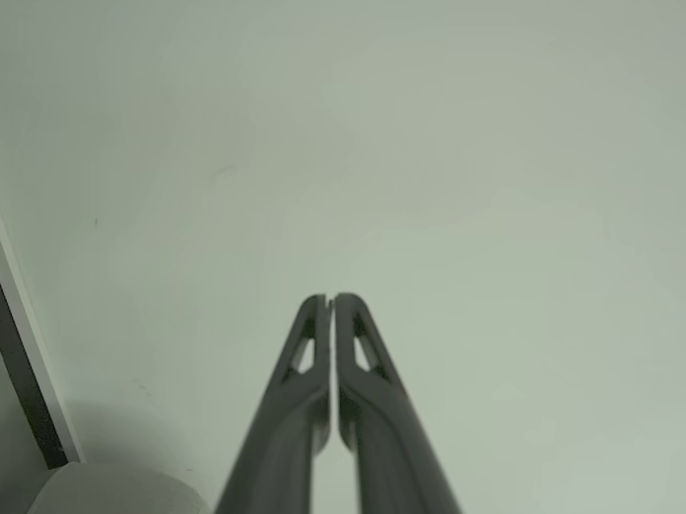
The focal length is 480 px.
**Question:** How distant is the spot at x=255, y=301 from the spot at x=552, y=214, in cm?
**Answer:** Approx. 41.1 centimeters

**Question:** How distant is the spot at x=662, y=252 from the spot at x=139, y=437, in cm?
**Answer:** Approx. 85.0 centimeters

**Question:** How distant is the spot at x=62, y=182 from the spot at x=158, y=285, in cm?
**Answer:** Approx. 17.9 centimeters

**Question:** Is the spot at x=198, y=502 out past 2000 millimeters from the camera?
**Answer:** No

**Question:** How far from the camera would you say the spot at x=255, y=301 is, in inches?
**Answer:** Approx. 26.7 inches

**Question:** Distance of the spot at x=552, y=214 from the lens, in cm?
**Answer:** Approx. 62.7 centimeters

